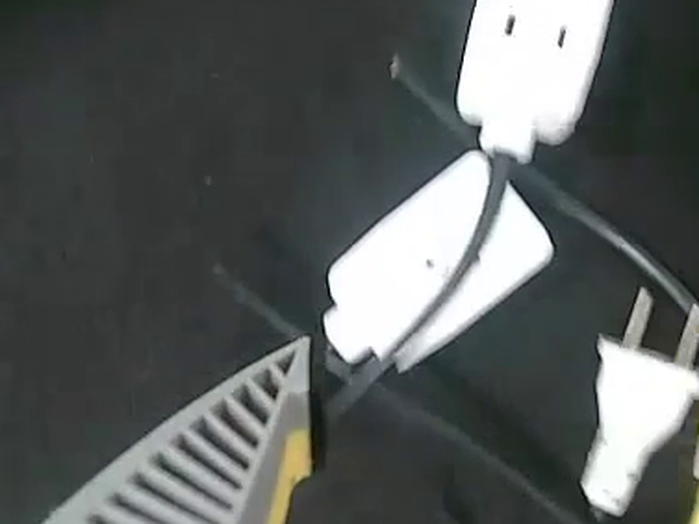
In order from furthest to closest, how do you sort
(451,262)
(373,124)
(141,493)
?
1. (373,124)
2. (451,262)
3. (141,493)

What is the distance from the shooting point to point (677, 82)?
0.21 meters

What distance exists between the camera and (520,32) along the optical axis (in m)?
0.19

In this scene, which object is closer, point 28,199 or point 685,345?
point 685,345

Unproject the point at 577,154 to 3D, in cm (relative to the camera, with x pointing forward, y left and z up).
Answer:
(21.0, -5.7, 2.7)

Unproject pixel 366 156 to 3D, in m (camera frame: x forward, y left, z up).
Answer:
(0.217, -0.004, 0.027)

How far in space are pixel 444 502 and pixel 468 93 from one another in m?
0.10

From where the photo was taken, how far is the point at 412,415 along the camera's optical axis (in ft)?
0.71

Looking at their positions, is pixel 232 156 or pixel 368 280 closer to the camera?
pixel 368 280

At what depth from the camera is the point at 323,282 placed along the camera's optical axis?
0.22m

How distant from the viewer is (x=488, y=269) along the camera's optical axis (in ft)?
0.64

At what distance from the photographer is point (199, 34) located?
0.22m

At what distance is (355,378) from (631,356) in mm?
68

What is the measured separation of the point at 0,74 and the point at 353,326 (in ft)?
0.39

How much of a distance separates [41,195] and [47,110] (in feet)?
0.07

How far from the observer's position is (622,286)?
210mm

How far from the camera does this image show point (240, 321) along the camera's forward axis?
222 mm

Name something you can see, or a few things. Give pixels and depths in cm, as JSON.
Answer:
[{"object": "four-hole socket", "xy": [540, 23], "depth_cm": 19.1}, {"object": "loose plug", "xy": [640, 397], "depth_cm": 20.0}, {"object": "socket block", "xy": [438, 265], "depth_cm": 19.6}]
